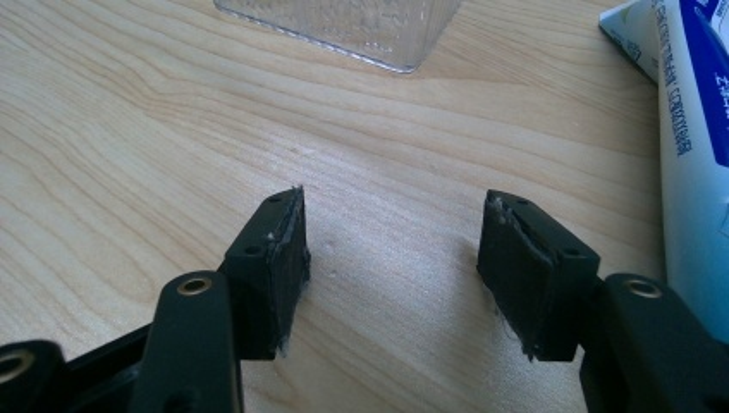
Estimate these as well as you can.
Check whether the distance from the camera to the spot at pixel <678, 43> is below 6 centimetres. No.
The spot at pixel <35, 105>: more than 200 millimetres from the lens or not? No.
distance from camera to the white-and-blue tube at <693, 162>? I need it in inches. I'd estimate 3.5 inches.
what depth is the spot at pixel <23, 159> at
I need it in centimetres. About 12.6 centimetres.
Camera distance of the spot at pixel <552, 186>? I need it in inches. Maybe 4.8 inches.
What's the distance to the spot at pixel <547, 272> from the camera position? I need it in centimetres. Depth: 6.9 centimetres.
